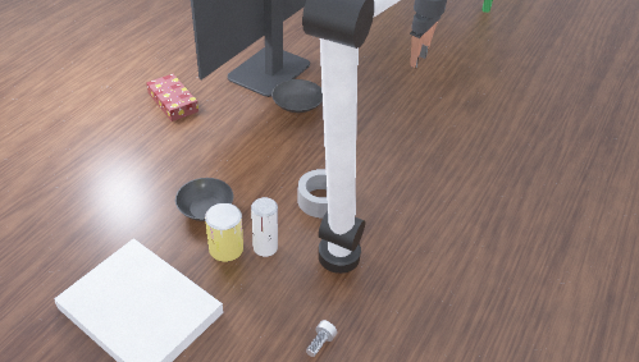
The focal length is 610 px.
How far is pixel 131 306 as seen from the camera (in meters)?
1.148

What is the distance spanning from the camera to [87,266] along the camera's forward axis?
49.20 inches

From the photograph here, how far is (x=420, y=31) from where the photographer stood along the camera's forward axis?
1.237 m

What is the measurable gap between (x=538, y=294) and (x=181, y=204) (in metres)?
0.785

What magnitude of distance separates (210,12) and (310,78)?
42.6 cm

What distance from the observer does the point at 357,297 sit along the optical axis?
1.232 meters

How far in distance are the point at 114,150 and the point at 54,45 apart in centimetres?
57.7

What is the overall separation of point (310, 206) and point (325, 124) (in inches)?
16.99

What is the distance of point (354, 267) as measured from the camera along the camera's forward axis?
127.4 centimetres

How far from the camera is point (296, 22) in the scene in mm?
2010

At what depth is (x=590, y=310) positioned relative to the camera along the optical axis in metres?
1.241

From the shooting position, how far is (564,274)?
51.28 inches

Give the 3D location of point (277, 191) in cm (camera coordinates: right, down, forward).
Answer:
(-10.2, 2.4, 143.8)

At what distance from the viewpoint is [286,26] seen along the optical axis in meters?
1.990

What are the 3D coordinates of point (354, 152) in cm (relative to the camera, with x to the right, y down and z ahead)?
(5.6, -4.7, 101.8)

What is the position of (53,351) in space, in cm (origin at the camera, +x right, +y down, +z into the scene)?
(-49.9, 31.8, 110.6)
